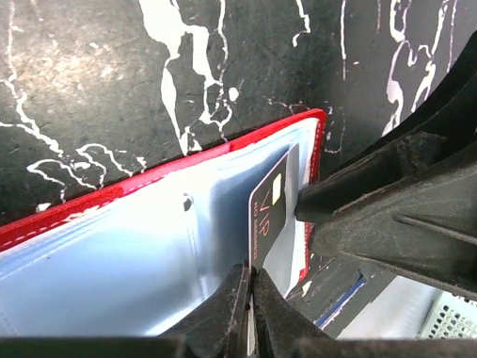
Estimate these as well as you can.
Determine if the end effector, advanced 5 cm along its pointing direction, would still be short of the dark credit card.
=> No.
Is the card holder located at (133, 263) positioned less than 2.6 cm from the arm's fingertips?
=> No.
